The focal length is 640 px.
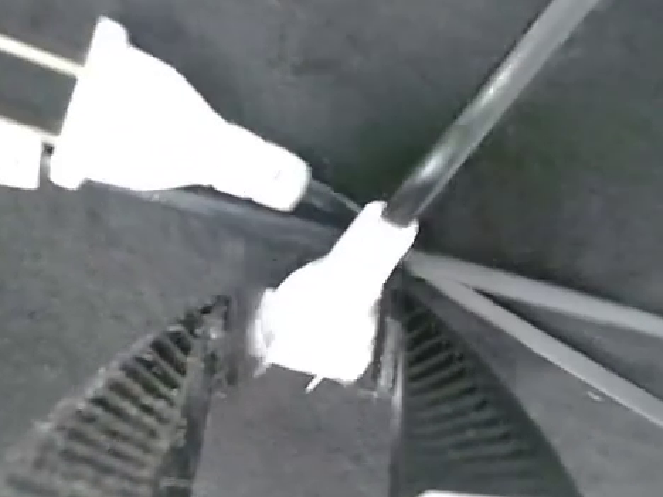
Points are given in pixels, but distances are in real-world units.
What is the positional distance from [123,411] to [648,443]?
0.131m

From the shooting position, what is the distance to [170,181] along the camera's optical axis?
106mm

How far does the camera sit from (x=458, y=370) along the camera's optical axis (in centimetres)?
10.6

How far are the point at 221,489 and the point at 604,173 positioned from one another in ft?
0.409

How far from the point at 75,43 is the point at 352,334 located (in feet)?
0.219

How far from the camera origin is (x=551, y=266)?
130 millimetres

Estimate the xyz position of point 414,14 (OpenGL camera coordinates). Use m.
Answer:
(0.012, 0.035, -0.098)

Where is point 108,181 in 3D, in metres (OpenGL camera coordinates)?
(-0.036, 0.011, -0.103)

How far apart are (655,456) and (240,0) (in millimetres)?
149

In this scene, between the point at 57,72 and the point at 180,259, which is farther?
the point at 180,259

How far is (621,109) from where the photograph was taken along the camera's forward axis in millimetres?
109

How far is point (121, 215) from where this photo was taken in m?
0.118

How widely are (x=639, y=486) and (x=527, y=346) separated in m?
0.067

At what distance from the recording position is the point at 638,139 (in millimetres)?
113

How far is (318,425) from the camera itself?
0.159 metres

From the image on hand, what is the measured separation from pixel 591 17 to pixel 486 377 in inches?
2.26

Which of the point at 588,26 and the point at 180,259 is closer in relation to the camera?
the point at 588,26

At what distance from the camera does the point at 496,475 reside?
8.8 centimetres

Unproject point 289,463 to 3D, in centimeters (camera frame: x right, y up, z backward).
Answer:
(-1.1, -5.6, -16.9)

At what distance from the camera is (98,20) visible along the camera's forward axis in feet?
0.313

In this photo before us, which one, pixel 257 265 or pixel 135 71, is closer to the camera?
pixel 135 71
